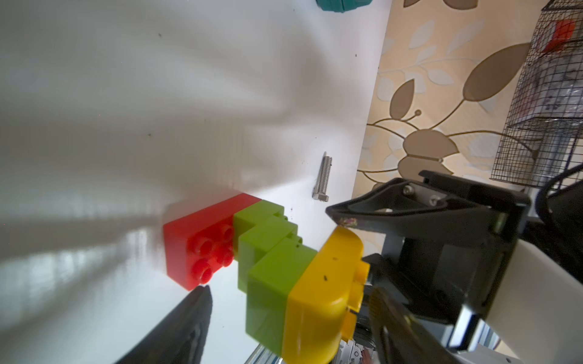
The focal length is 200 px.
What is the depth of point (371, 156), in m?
0.656
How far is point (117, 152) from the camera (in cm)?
8.1
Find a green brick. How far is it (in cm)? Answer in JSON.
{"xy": [276, 273], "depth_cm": 8.2}
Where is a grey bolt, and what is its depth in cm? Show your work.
Pixel: (318, 195)
Endpoints: (320, 200), (324, 153)
Size in the image = sqrt((324 - 320)^2 + (200 - 153)^2) = 47 px
Real size: about 6.6 cm
Depth = focal length * real size / size in the image = 200 * 6.6 / 47 = 28.1 cm
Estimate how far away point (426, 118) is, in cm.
57.9
